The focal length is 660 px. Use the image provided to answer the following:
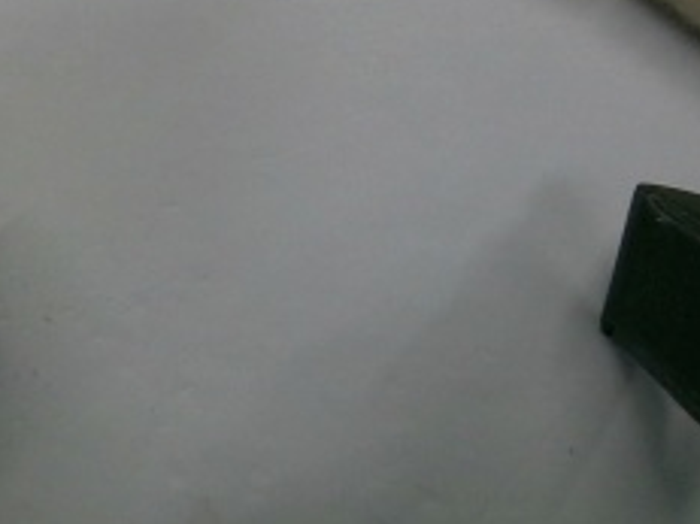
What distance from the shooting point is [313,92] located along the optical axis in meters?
0.112

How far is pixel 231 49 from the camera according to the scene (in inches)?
4.43

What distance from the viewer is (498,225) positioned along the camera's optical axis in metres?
0.109

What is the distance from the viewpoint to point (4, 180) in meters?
0.097

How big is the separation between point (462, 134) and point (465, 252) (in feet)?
0.071

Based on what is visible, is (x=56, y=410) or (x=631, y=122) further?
(x=631, y=122)

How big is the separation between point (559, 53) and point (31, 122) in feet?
0.307

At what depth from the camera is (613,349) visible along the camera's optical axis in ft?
0.344

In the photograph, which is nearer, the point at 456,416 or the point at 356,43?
the point at 456,416

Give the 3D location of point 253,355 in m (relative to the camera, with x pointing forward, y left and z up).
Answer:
(0.095, 0.014, -0.013)

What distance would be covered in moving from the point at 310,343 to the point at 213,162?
0.033m

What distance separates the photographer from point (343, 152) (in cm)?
10.9

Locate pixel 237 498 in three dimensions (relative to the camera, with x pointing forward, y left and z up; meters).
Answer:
(0.088, 0.015, -0.031)

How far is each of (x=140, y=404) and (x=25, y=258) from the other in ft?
0.093

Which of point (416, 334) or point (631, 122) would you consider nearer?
point (416, 334)

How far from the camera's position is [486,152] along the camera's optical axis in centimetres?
11.4

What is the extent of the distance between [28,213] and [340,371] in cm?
5.3

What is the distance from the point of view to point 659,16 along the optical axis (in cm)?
13.1

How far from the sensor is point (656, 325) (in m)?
0.085

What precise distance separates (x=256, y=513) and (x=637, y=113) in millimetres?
92

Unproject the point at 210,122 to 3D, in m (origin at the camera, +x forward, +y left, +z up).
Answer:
(0.107, 0.023, 0.023)
